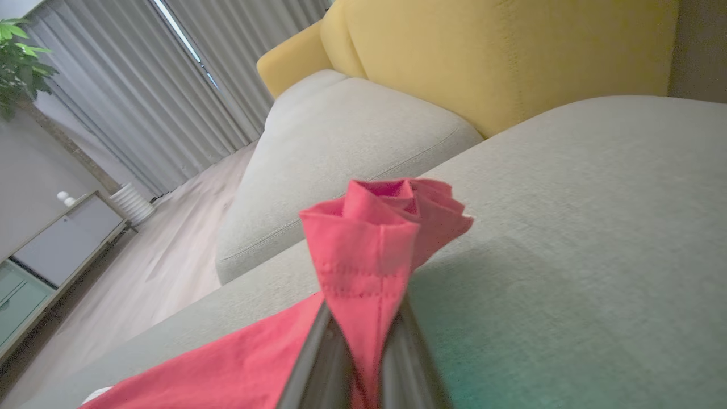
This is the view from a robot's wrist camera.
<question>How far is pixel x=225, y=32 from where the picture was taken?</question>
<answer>about 276 cm</answer>
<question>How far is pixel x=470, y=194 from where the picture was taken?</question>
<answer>about 26 cm</answer>
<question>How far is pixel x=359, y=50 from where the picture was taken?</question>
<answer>about 122 cm</answer>
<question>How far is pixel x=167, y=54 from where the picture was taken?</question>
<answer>about 275 cm</answer>
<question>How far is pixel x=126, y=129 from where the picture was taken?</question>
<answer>about 298 cm</answer>
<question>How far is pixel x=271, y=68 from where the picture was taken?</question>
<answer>about 232 cm</answer>
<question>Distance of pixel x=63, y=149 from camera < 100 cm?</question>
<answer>no</answer>
